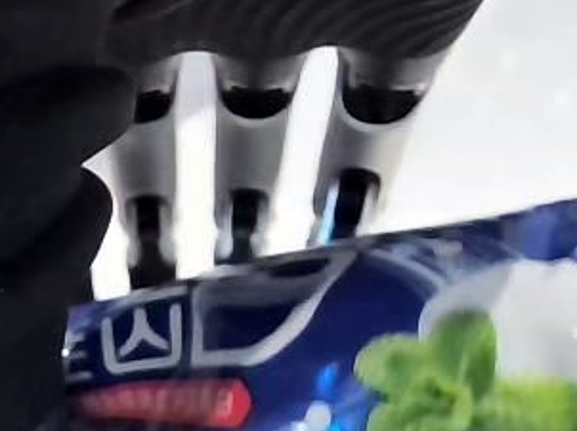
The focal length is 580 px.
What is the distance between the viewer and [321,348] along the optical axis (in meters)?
0.08

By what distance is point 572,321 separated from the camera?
7.7 centimetres

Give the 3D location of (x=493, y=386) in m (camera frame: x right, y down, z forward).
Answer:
(0.025, 0.021, 0.071)

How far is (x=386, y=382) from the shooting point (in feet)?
0.24

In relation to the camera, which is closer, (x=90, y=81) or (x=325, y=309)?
(x=90, y=81)

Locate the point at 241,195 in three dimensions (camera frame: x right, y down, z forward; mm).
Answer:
(-13, -5, 160)

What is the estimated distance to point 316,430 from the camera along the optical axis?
7.0 cm

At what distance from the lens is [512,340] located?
7.5 centimetres

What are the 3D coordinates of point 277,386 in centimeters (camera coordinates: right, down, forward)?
(-0.1, 2.3, 7.5)

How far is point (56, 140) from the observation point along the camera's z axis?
0.06 meters

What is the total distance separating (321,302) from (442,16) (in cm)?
4.7

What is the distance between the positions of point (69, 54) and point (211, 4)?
31 mm

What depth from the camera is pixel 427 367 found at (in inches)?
2.91

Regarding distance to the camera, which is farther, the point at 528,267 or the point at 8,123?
the point at 528,267

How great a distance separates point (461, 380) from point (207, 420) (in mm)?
46

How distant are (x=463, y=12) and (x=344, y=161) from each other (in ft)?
0.15

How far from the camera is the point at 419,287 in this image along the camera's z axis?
0.263ft

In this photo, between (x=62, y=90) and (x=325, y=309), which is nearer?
(x=62, y=90)

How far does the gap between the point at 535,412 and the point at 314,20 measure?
61 mm

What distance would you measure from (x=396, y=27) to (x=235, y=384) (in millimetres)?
64

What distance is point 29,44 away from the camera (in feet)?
0.17
